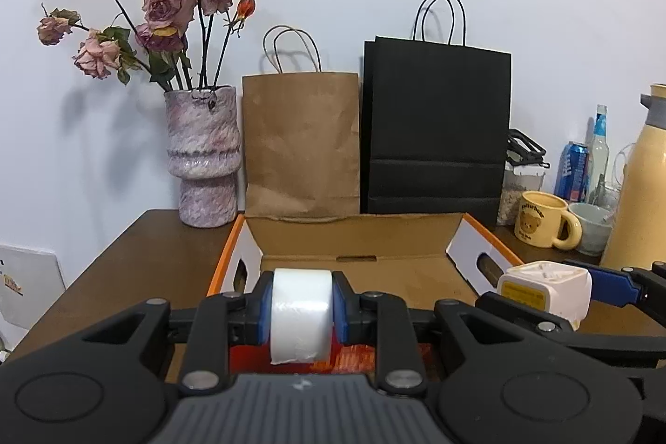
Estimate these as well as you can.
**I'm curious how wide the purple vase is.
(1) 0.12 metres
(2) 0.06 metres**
1

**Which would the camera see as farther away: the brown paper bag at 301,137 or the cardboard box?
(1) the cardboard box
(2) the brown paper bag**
2

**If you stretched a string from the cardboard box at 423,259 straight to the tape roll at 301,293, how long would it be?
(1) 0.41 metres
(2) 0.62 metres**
1

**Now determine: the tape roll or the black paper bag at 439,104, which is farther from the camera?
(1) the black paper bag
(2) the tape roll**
1

